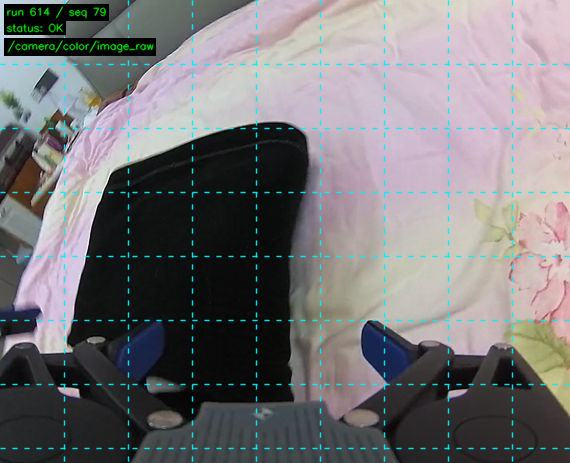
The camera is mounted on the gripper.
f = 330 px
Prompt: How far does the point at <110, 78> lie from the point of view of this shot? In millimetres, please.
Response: Approx. 1125 millimetres.

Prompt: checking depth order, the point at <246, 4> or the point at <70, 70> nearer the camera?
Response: The point at <246, 4>.

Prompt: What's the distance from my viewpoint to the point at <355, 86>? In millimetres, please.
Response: Approx. 395 millimetres.

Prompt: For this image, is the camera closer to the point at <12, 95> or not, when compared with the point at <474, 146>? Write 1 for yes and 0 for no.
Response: 0

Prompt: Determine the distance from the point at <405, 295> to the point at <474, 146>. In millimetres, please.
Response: Approx. 159 millimetres.

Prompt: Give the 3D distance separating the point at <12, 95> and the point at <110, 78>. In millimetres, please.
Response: Approx. 837 millimetres.

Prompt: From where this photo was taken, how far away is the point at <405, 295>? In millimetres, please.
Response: Approx. 244 millimetres.

